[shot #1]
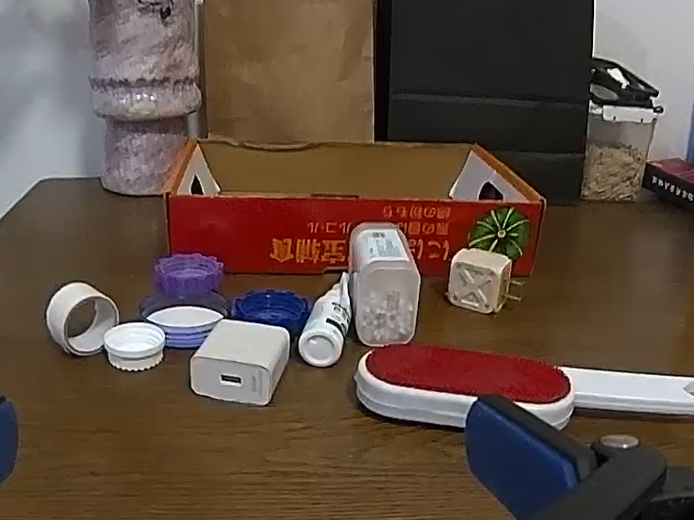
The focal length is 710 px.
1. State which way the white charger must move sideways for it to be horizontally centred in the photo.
Right.
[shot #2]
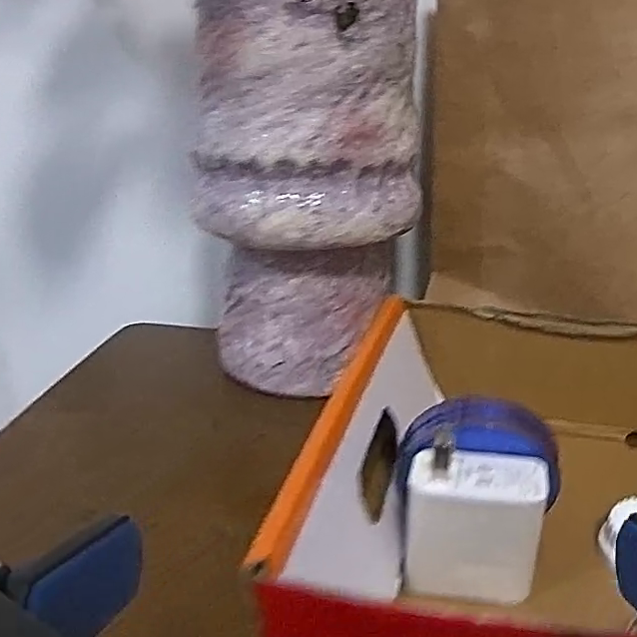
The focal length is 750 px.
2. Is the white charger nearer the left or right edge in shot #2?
Right.
